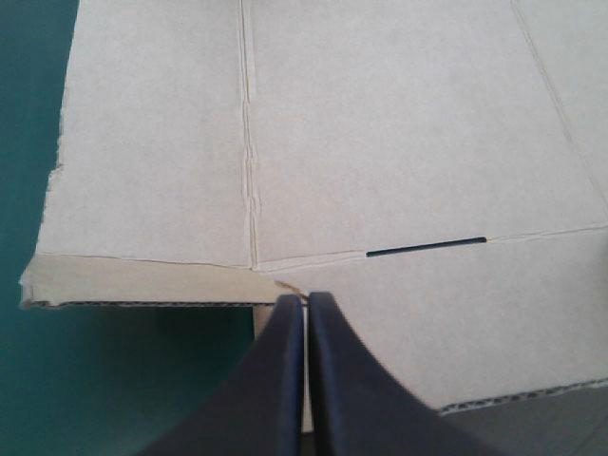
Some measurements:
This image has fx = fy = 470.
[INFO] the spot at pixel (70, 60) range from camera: 31.6 centimeters
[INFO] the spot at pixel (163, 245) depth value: 25.4 centimeters
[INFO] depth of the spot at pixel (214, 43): 31.6 centimeters
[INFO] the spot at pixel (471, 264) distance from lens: 24.0 centimeters
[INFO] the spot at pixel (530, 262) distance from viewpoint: 23.8 centimeters
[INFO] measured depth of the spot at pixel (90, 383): 22.7 centimeters
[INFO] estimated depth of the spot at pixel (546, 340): 22.2 centimeters
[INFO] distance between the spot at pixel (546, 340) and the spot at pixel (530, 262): 3.8 centimeters
